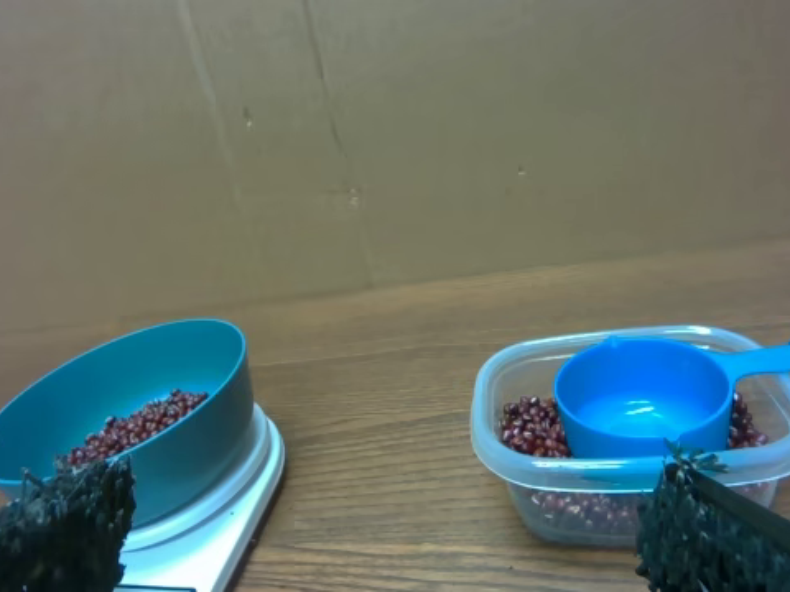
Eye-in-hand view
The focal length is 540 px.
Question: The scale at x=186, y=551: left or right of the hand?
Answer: left

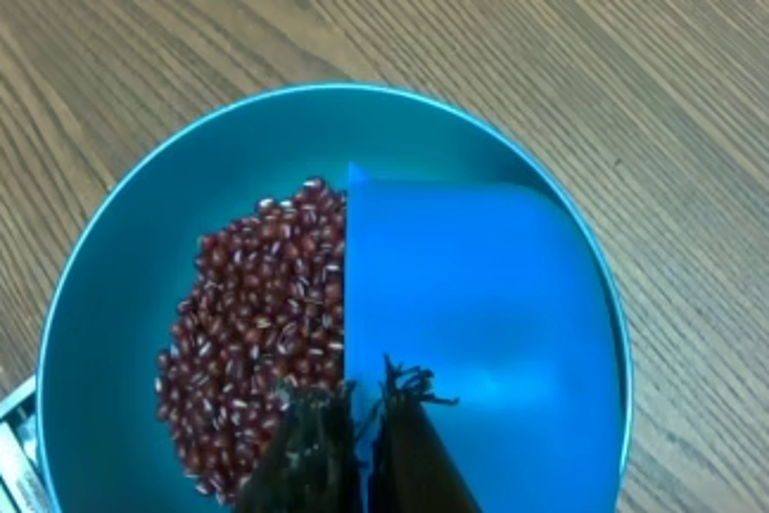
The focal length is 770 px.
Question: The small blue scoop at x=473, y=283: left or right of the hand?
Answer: right

